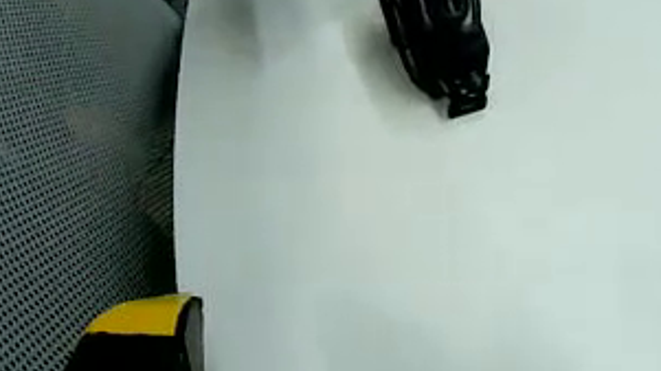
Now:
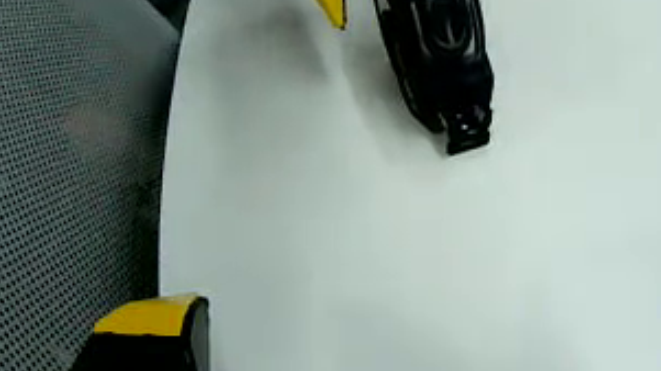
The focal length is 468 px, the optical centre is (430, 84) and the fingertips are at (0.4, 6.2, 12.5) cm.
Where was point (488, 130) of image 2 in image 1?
[486, 94]
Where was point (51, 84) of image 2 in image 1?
[63, 63]
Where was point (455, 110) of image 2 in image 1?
[454, 76]
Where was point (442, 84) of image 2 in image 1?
[442, 51]
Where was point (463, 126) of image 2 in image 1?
[463, 91]
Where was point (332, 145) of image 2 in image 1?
[336, 112]
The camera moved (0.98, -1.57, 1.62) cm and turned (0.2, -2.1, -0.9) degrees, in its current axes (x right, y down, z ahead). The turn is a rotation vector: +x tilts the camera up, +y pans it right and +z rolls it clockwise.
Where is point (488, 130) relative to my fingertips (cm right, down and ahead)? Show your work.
Match in image 1: (486, 94)
Lens distortion: small
With the camera's turn undone = (486, 94) rotated by (-0.2, 2.1, 0.9) degrees = (503, 97)
Parallax in y = 97 - 130 = -33 px
Pixels from centre = 97 - 84 = 13 px
Depth = (focal length * move down - pixels from centre * move ahead) / parallax = (468 * (-1.57) - 13 * 1.62) / (-33) = (-734.76 - 21.06) / (-33) = -755.82 / (-33) = 22.9 cm
Right of the camera = (x - centre x) * depth / focal length = (488 - 430) * 22.9 / 468 = 2.8 cm
Down from the camera = (y - centre y) * depth / focal length = (130 - 84) * 22.9 / 468 = 2.3 cm
From the fingertips = (right, down, depth) - fingertips = (2.8, 2.3, 22.9) - (0.4, 6.2, 12.5) = (2.4, -3.9, 10.4) cm
Between the fingers? no
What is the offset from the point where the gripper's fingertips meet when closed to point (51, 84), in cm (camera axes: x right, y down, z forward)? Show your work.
Match in image 1: (63, 63)
Lens distortion: too large to triangulate
Depth ≈ 20.2 cm
Right of the camera ≈ -21.7 cm
Down from the camera ≈ 0.0 cm
From the fingertips = (right, down, depth) - fingertips = (-21.7, 0.0, 20.2) - (0.4, 6.2, 12.5) = (-22.1, -6.2, 7.7) cm
Between the fingers? no
